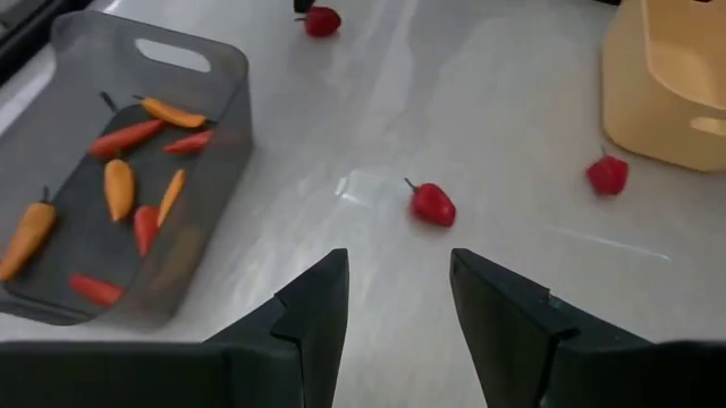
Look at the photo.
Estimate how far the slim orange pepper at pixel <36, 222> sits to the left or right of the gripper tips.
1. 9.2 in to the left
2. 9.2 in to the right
1.
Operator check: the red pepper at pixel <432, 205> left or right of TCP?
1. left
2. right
2.
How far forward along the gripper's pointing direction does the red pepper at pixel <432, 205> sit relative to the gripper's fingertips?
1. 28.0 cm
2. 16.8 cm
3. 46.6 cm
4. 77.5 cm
2.
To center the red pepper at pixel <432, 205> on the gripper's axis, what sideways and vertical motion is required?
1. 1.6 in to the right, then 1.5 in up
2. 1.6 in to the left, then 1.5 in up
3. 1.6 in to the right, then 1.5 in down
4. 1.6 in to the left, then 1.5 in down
3.
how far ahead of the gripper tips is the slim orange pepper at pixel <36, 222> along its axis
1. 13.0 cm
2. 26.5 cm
1.
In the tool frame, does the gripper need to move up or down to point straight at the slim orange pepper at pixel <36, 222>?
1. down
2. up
1.
